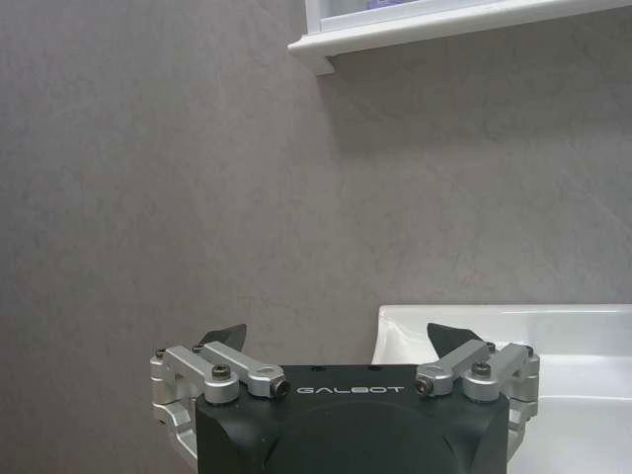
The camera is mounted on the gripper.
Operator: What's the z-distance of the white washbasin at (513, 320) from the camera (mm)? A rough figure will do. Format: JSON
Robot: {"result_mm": 549}
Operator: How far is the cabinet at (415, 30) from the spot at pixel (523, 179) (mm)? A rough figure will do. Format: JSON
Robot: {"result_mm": 257}
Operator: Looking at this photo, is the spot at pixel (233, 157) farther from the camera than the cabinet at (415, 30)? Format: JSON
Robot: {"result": true}
